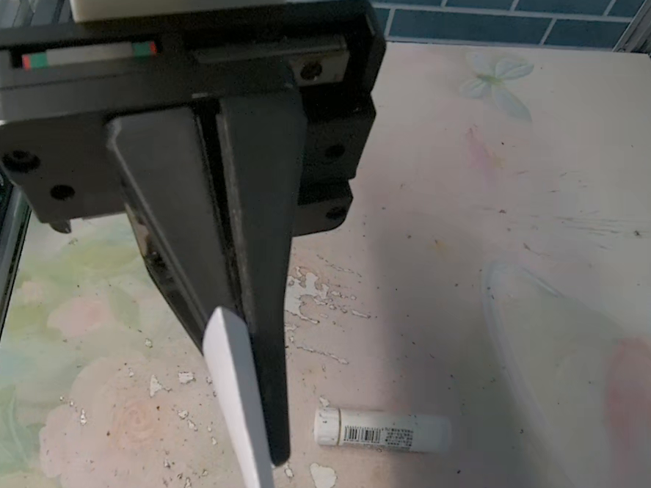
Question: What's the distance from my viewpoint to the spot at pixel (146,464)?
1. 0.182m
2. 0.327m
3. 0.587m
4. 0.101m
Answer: 2

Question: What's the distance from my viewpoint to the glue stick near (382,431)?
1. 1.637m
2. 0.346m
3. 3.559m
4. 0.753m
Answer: 2

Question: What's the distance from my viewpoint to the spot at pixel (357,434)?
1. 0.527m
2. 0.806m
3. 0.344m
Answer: 3

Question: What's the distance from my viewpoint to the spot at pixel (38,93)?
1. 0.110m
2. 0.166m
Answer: 1

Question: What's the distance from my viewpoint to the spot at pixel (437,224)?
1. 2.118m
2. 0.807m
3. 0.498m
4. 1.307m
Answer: 3

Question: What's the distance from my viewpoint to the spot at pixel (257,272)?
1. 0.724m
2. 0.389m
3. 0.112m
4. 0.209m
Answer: 3

